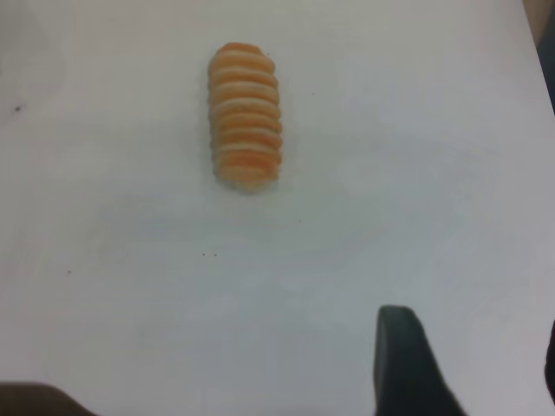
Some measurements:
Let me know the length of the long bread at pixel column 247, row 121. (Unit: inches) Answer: 5.7 inches
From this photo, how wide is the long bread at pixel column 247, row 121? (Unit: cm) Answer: 6.4 centimeters
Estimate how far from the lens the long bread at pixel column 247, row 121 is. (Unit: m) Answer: 0.456 meters
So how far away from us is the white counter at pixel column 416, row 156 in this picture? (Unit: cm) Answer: 50.0 centimeters
